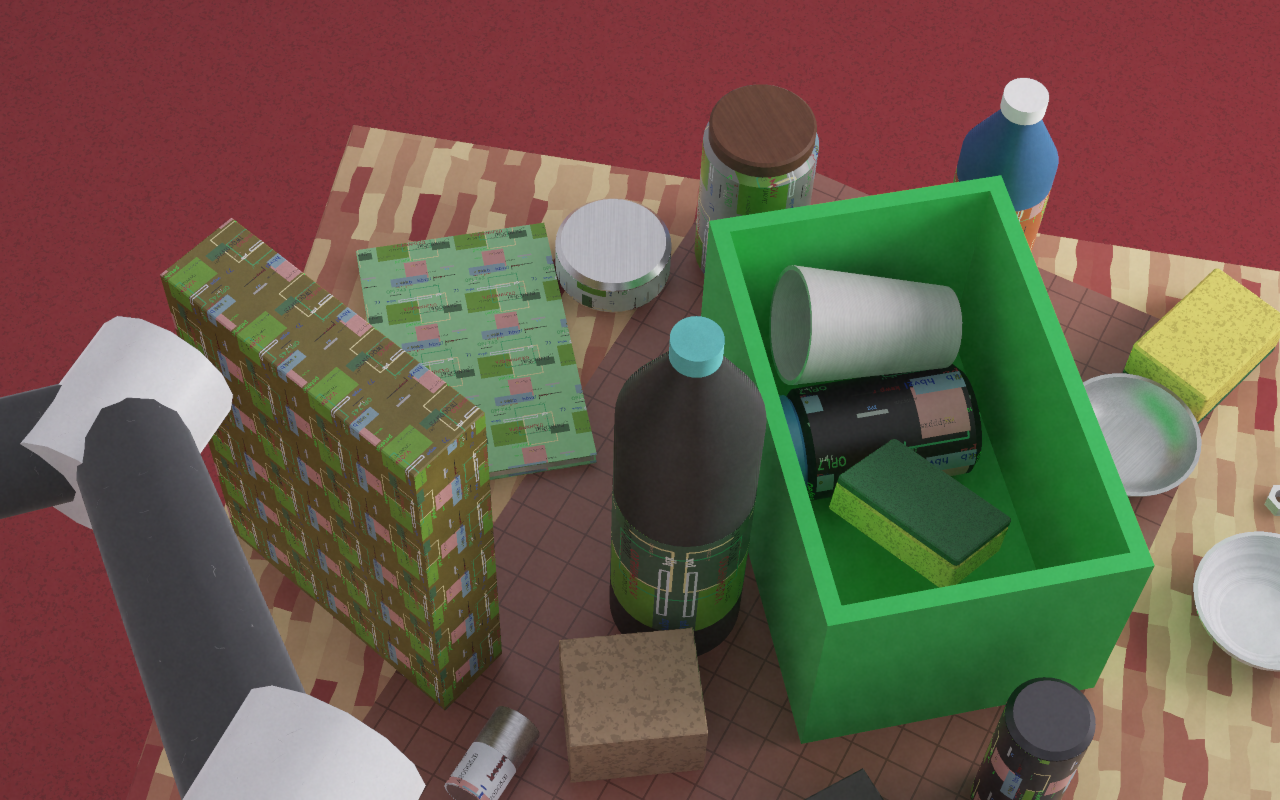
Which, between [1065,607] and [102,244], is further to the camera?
[102,244]

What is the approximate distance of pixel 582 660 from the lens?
1294mm

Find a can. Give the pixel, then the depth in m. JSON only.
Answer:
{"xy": [613, 255], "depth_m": 1.496}

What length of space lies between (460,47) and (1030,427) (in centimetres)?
170.9

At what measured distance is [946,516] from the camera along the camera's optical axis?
131.3cm

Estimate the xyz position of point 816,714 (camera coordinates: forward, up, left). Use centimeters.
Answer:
(129.5, -19.8, -11.1)

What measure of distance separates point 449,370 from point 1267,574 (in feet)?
1.91

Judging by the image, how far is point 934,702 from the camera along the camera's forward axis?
1.32 metres

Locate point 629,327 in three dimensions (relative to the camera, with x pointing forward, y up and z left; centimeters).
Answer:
(150.5, 5.3, 0.8)

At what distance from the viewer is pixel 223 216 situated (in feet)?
8.98

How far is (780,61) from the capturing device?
291.1cm

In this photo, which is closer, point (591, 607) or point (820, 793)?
point (820, 793)

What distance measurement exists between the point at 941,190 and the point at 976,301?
105 mm

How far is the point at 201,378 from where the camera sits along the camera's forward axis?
3.333ft

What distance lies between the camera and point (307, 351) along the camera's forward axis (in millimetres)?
1127

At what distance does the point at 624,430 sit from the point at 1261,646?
490mm

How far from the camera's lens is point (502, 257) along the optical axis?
152.2 cm

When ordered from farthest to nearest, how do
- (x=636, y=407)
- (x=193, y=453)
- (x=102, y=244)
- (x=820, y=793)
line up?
(x=102, y=244), (x=820, y=793), (x=636, y=407), (x=193, y=453)

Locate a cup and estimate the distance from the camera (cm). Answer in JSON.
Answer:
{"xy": [859, 325], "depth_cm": 134.4}
